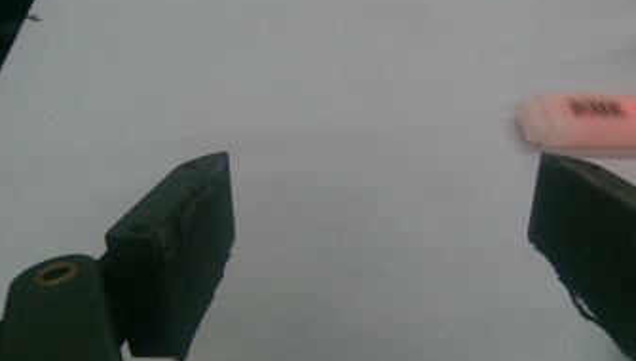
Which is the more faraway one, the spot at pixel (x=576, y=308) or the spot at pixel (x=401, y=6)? spot at pixel (x=401, y=6)
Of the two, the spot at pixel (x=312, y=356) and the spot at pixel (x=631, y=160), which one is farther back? spot at pixel (x=631, y=160)
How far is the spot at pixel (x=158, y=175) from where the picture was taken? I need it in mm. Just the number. 164
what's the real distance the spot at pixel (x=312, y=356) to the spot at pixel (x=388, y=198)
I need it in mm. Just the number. 64
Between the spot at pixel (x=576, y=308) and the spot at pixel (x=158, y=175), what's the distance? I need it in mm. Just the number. 158
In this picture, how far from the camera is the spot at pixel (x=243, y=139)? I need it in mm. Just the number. 175
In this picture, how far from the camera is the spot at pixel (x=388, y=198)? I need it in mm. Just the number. 159
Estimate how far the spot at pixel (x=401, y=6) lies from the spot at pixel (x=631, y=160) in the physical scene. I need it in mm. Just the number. 143
